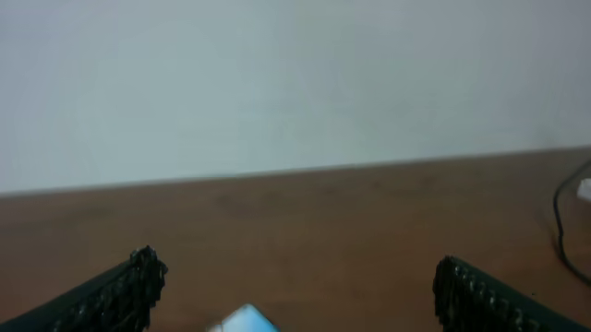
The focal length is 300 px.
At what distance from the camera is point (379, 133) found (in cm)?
65.7

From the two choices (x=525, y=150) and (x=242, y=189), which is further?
(x=525, y=150)

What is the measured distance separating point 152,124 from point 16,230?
0.26 m

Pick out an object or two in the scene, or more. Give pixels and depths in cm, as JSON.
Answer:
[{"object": "phone", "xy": [247, 320], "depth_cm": 29.5}]

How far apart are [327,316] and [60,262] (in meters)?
0.35

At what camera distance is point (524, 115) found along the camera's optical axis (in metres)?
0.72

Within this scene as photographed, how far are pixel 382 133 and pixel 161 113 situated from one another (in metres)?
0.45

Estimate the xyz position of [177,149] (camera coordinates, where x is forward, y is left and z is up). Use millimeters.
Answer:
(583, 235, 32)

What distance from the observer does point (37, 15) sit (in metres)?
0.46

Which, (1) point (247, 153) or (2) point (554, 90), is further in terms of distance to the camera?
(2) point (554, 90)

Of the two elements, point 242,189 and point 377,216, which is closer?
point 377,216

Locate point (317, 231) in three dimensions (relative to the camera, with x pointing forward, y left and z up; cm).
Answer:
(44.7, -2.8, -9.6)

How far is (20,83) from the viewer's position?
493 mm

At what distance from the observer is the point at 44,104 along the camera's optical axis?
0.51 metres

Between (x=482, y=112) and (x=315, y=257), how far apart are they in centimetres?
55.8

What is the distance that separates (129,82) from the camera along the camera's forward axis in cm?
52.3

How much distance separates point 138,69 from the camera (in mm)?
517

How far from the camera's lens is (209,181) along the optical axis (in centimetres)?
60.1
